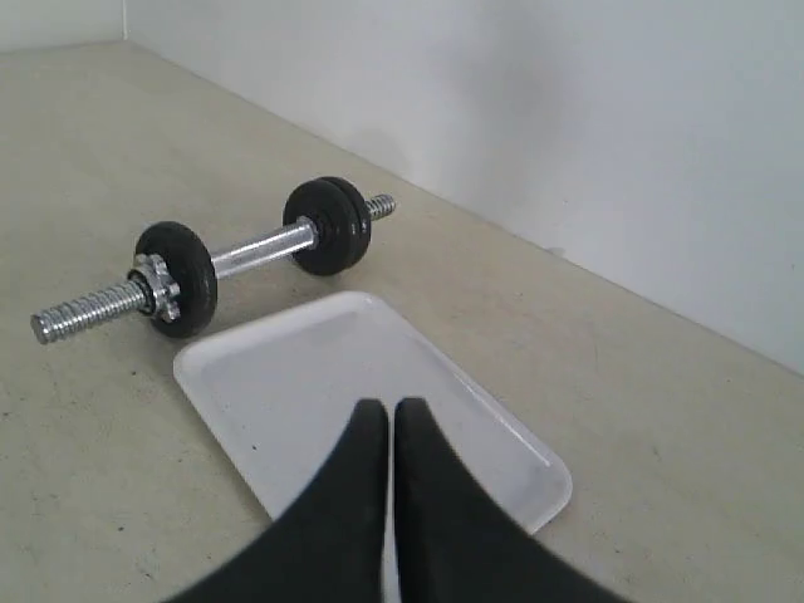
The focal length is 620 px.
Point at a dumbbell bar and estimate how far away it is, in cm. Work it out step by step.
Location: (171, 283)
Opposite edges: (38, 338), (362, 198)
Apparent size = sqrt((362 - 38)**2 + (338 - 198)**2) = 353 px
Physical size ~ 27.4 cm
Distance = focal length * physical size / apparent size = 620 * 27.4 / 353 = 48.1 cm
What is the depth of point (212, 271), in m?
0.458
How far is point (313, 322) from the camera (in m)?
0.539
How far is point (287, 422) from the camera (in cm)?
44.2
